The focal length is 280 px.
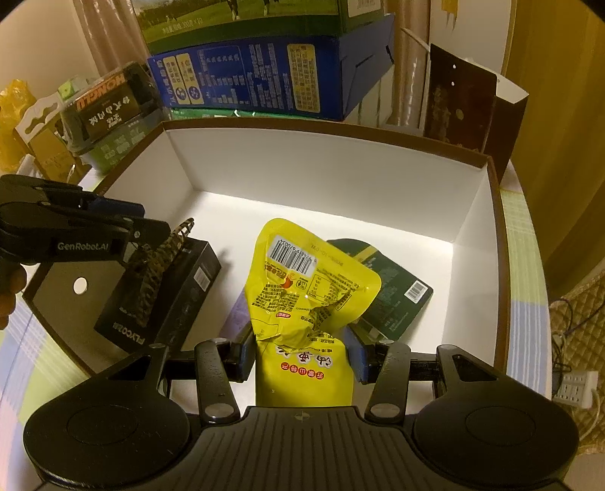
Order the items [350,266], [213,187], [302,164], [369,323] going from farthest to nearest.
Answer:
[213,187] → [302,164] → [369,323] → [350,266]

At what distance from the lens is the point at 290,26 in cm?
18.3

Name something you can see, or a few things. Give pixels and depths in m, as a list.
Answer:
- black carton (170, 298): 0.229 m
- white-lined brown box (325, 178): 0.269 m
- clip (159, 272): 0.234 m
- yellow snack pouch (306, 295): 0.122 m
- dark green packet (393, 295): 0.228 m

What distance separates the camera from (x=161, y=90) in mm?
319

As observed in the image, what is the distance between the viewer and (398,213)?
0.271 meters

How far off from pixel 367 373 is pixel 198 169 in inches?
12.46

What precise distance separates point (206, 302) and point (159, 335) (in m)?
0.068

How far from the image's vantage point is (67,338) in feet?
0.627

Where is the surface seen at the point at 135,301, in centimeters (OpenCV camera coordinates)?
(-15.2, 3.8, 22.7)

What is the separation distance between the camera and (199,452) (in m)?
0.043

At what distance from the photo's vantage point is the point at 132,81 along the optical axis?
0.348 metres

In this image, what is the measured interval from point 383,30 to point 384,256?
28.9cm

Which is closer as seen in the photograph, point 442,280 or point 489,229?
point 489,229

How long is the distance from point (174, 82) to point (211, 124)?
13.0 cm

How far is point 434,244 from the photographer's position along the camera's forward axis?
10.83 inches

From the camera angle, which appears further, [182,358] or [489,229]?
[489,229]

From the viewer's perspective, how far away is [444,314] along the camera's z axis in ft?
0.773

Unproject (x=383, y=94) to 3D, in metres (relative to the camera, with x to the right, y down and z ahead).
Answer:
(0.125, -0.252, 0.364)
